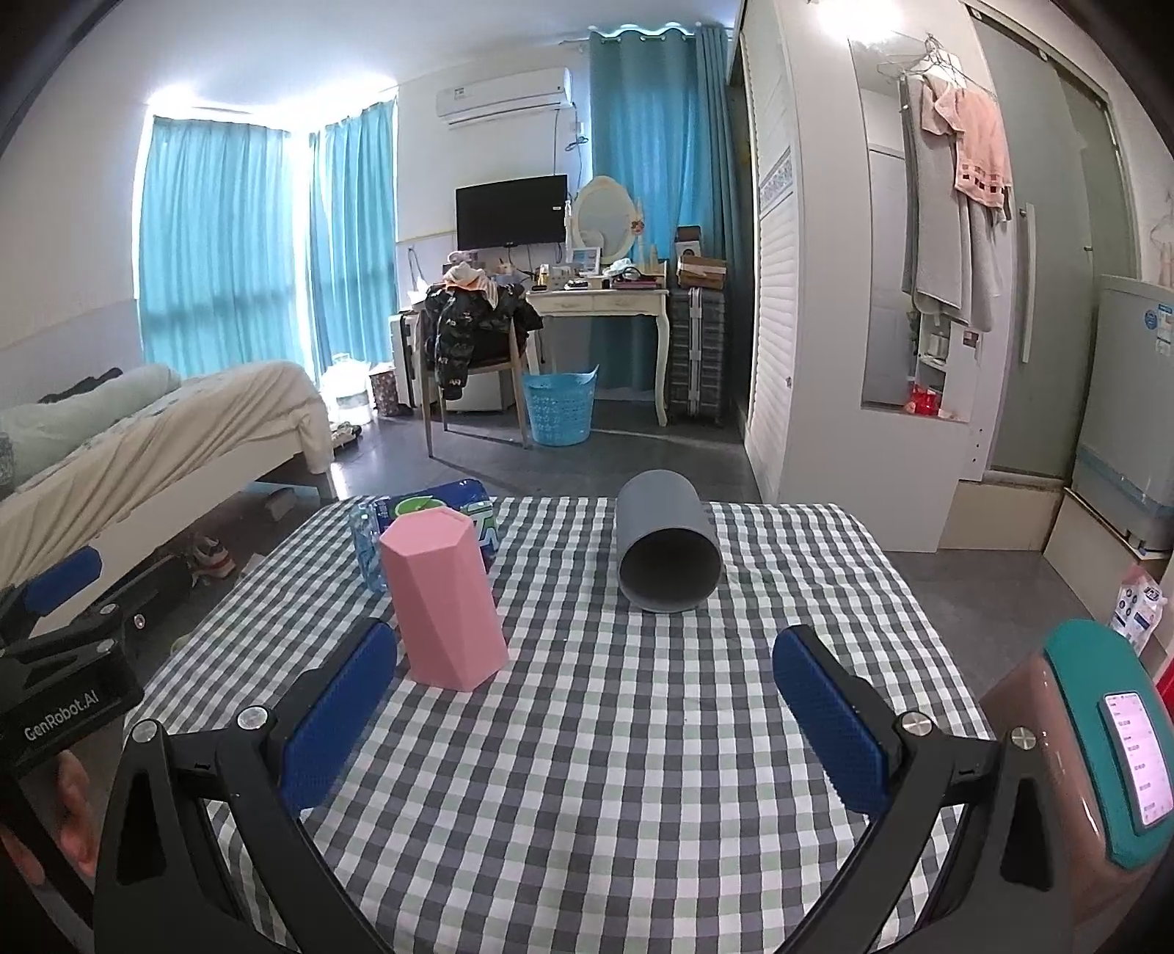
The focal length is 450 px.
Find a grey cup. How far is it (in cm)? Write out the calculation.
Location: (665, 547)
Opposite edges: (646, 471), (680, 612)
Apparent span = sqrt((680 - 646)^2 + (612 - 471)^2) = 145 px
Actual span: about 11.2 cm
Depth = focal length * actual span / apparent span = 450 * 11.2 / 145 = 34.8 cm
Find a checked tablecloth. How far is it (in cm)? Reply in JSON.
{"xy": [624, 771], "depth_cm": 19.6}
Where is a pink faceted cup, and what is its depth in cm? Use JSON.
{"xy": [445, 602], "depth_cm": 22.5}
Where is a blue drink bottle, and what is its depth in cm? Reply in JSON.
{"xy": [462, 494], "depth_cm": 34.3}
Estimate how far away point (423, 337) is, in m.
1.809
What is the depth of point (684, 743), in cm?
20.9
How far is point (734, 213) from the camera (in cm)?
207.5
